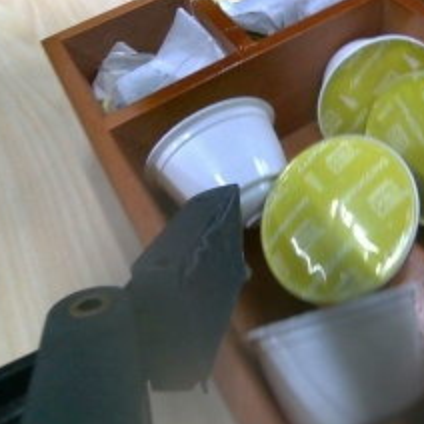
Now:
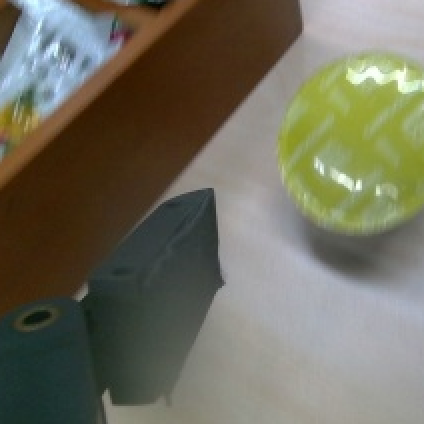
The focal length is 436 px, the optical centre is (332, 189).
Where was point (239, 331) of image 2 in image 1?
out of view
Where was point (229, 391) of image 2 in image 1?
out of view
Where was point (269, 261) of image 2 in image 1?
out of view
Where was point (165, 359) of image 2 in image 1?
on the gripper
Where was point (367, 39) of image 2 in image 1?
out of view
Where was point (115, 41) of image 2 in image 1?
out of view
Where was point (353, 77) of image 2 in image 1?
moved
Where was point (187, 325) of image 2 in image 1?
on the gripper
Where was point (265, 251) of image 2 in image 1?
out of view
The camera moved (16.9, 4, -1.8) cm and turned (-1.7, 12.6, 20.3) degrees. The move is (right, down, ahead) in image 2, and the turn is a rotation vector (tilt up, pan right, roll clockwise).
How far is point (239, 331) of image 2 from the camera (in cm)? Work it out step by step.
Match in image 1: out of view, so can't triangulate
Depth: about 13.4 cm
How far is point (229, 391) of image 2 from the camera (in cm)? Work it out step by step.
Match in image 1: out of view, so can't triangulate
Depth: about 12.5 cm
